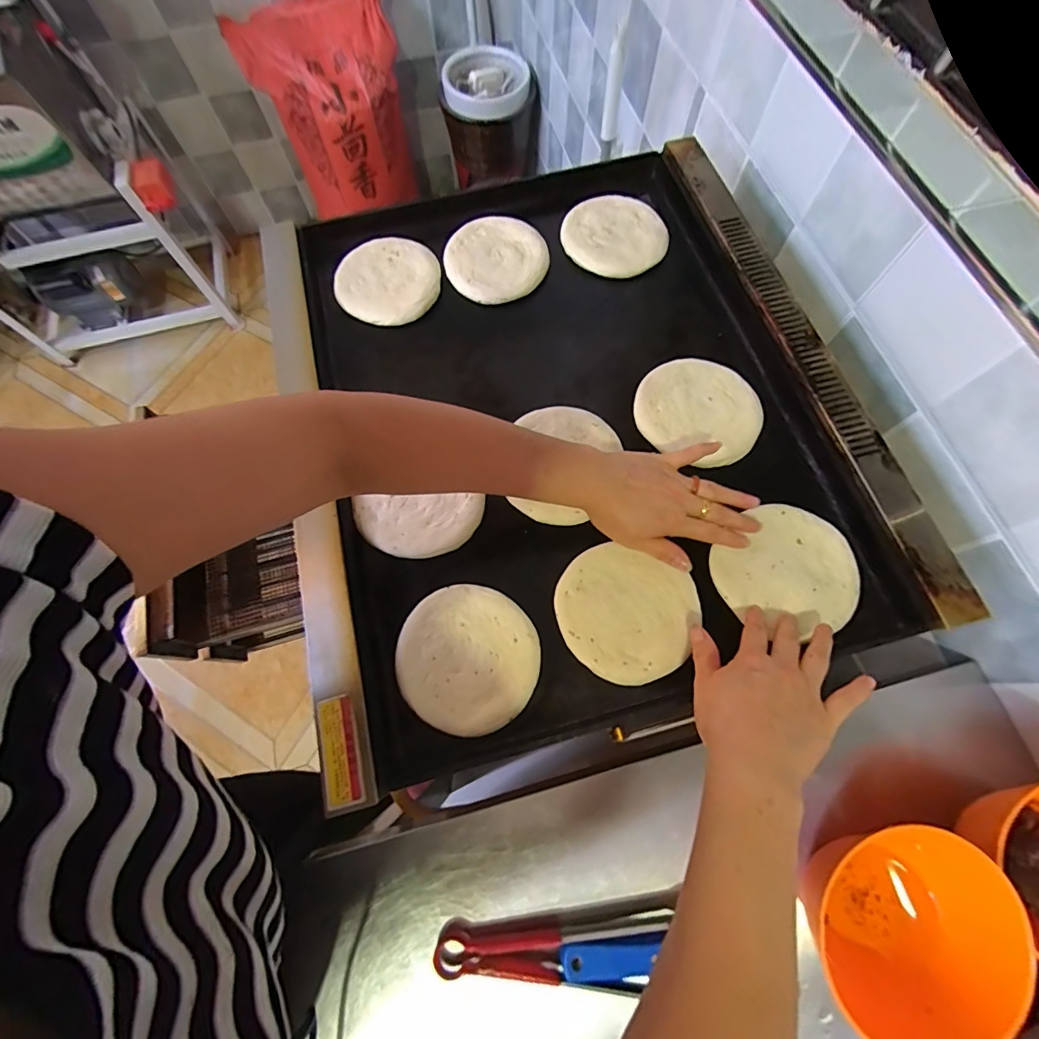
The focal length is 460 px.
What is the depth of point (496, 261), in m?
0.568
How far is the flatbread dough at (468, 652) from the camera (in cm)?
41.5
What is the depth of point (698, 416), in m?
0.488
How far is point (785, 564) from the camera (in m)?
0.432
